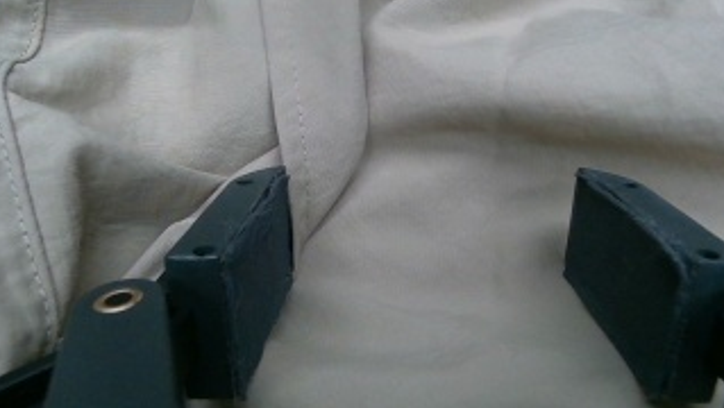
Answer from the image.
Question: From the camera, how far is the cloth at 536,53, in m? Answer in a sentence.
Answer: The distance from the camera to the cloth at 536,53 is 0.130 m.

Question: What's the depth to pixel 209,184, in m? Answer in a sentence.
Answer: Pixel 209,184 appears at a camera distance of 0.110 m.

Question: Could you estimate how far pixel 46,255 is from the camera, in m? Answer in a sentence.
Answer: Seen from the camera, pixel 46,255 lies at a depth of 0.095 m.

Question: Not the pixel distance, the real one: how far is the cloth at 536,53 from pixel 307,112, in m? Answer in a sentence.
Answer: The distance from the cloth at 536,53 to pixel 307,112 is 0.065 m.

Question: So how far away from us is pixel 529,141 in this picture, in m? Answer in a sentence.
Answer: Looking through the camera, pixel 529,141 is about 0.116 m away.

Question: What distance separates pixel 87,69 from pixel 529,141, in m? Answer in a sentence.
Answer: Going straight from pixel 87,69 to pixel 529,141 covers 0.110 m.

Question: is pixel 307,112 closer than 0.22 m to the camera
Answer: yes

